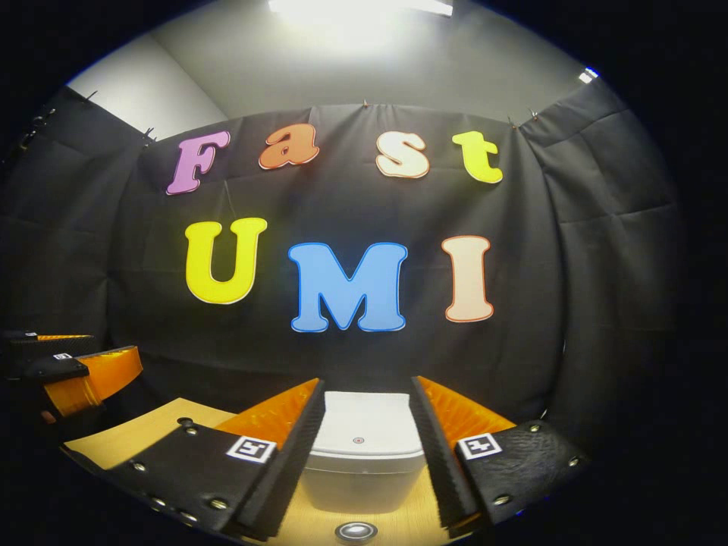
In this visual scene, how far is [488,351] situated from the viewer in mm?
685

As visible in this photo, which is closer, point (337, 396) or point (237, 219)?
point (337, 396)

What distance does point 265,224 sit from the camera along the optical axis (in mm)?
674

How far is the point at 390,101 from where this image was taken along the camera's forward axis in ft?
2.64

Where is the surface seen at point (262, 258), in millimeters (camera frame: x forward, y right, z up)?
(672, -300, 48)

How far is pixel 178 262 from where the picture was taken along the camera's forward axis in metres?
0.63

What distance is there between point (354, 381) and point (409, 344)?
21.0 cm

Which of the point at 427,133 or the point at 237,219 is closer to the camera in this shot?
the point at 237,219

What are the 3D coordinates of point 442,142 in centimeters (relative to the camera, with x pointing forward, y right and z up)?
(77.0, 29.7, 57.4)

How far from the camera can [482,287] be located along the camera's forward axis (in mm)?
704

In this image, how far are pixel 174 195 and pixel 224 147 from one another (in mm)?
272

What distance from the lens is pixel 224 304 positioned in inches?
25.34

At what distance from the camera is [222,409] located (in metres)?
0.61

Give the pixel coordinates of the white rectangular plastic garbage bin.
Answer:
[364,462]

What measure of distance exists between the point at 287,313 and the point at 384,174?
58.4cm

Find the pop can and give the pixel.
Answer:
[355, 531]

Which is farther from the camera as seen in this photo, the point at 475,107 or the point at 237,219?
the point at 475,107

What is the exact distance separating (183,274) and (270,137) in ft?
2.04

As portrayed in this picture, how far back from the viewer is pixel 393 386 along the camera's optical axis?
2.185 ft
